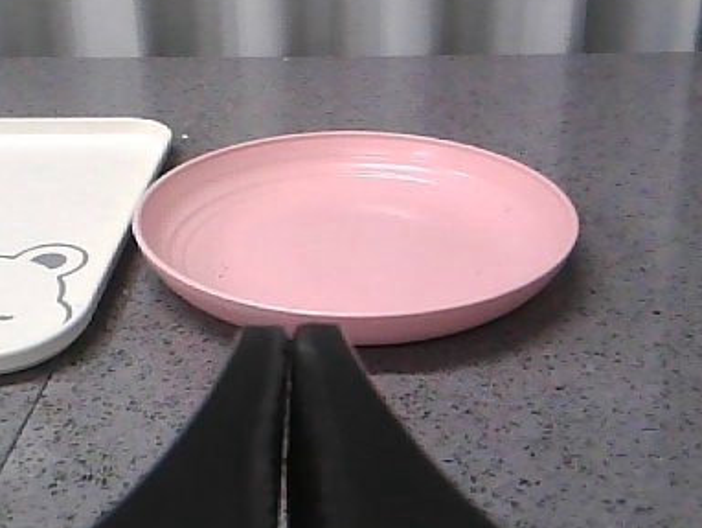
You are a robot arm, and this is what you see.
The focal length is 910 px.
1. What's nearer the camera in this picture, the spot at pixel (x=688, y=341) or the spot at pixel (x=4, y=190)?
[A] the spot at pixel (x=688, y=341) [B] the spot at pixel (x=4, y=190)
A
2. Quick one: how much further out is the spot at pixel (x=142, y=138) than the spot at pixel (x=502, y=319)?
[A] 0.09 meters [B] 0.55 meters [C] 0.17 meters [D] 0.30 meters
C
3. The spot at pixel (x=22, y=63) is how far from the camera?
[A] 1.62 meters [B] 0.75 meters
B
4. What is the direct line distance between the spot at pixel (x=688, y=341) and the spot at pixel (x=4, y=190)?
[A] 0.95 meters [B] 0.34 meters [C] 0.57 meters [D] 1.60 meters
B
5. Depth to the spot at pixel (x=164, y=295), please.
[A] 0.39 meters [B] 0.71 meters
A
